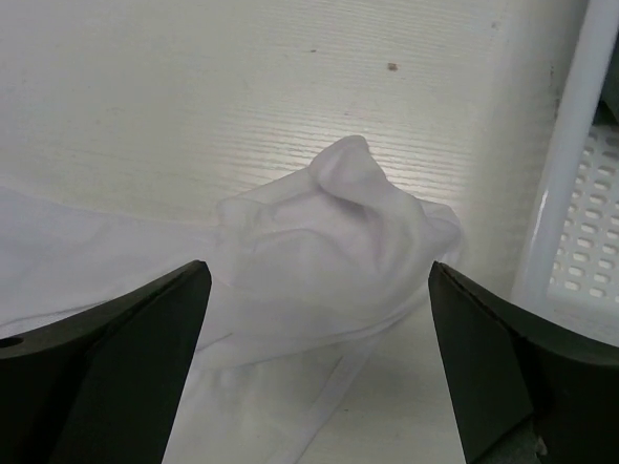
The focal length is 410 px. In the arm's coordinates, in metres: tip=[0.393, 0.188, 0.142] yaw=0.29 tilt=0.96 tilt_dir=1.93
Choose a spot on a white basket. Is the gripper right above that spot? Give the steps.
White basket: pixel (595, 262)
Where the gripper would land: (345, 265)
Offset right in the picture ≈ 0.159 m
Offset up in the picture ≈ 0.002 m
Picture right, in the arm's axes = (cos(yaw), sin(yaw)) = (cos(0.29), sin(0.29)) = (0.958, 0.286)
Picture up, in the arm's axes = (-sin(yaw), cos(yaw)) = (-0.286, 0.958)
Move = offset right * picture right + offset up * picture up = 0.159 * (0.958, 0.286) + 0.002 * (-0.286, 0.958) = (0.152, 0.047) m
New position = tip + move = (0.393, 0.188) + (0.152, 0.047) = (0.545, 0.235) m
Distance to move = sqrt(0.152^2 + 0.047^2) = 0.159 m
Lined up (within 0.02 m)? 0.159 >= 0.02, so no
